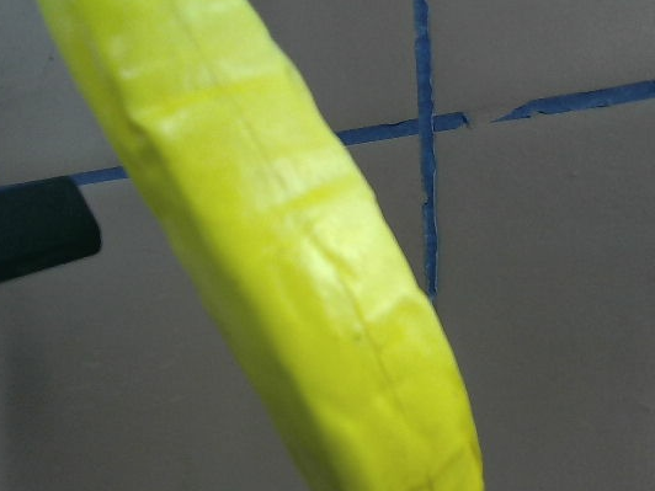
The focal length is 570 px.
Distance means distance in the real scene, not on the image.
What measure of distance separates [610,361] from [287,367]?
0.246 metres

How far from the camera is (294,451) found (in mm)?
113

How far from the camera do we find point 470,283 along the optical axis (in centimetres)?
32.7

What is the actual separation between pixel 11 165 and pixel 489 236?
1.339 feet

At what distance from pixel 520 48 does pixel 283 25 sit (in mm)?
163

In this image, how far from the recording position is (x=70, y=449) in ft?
1.419

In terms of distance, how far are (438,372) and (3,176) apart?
497 millimetres

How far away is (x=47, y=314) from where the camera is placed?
0.459m

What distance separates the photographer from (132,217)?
17.15 inches

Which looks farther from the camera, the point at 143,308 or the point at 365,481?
the point at 143,308

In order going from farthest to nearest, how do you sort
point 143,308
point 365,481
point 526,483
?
point 143,308
point 526,483
point 365,481

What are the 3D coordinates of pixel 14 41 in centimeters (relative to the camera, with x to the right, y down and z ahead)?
(-27.9, -18.2, 51.6)

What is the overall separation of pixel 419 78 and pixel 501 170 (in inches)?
3.13

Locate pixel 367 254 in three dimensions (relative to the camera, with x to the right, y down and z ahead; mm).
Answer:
(8, 2, 116)

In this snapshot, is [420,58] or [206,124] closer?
[206,124]

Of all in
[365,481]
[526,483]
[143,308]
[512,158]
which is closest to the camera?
[365,481]

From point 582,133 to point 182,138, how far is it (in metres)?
0.269

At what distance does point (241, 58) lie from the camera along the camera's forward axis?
11.6 centimetres

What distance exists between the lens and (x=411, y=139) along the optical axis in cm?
35.2

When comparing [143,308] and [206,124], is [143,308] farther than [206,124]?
Yes

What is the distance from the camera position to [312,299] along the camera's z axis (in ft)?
0.353

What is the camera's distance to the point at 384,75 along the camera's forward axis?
0.365 meters

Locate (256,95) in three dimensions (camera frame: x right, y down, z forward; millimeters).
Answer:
(-14, -30, 115)
